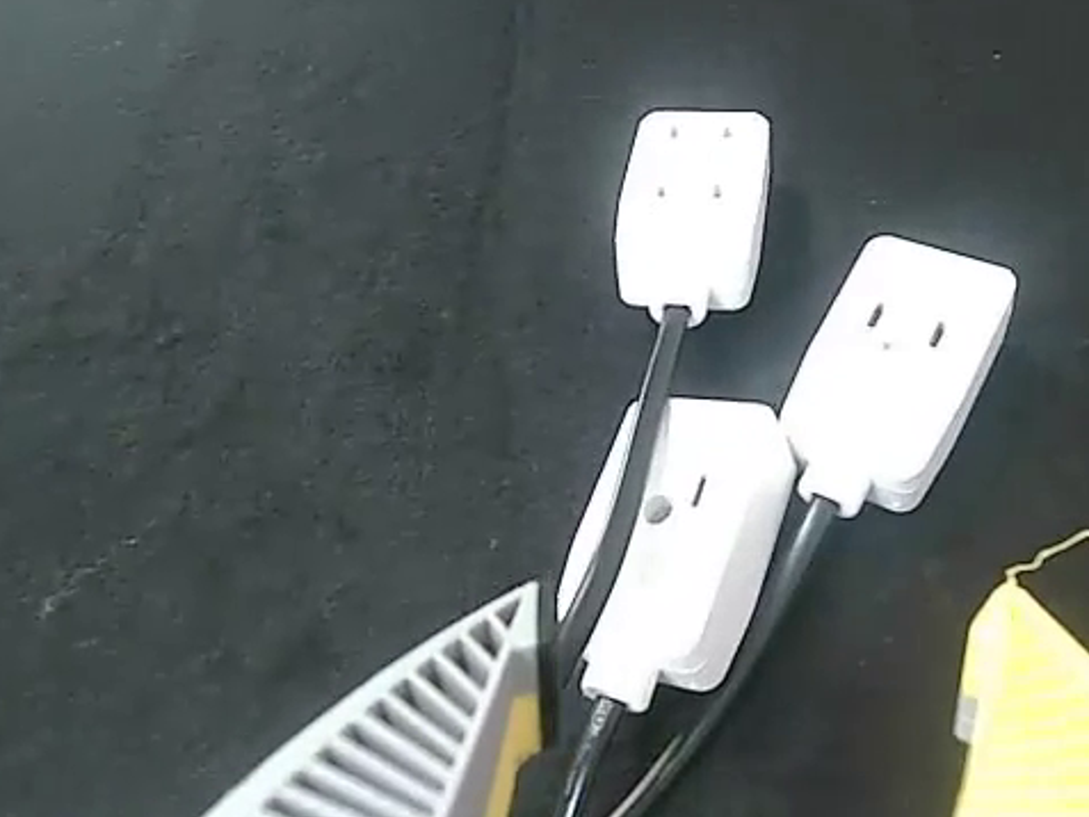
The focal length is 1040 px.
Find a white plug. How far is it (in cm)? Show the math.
Position in the image: (893, 368)
Opposite edges: (814, 341), (967, 413)
Apparent size = sqrt((967 - 814)^2 + (413 - 341)^2) = 169 px
Actual size: about 3.0 cm
Distance from the camera = focal length * actual size / apparent size = 1040 * 3.0 / 169 = 18.5 cm
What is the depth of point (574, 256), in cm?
23.4
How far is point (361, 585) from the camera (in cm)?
19.9
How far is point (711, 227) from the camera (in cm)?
20.7
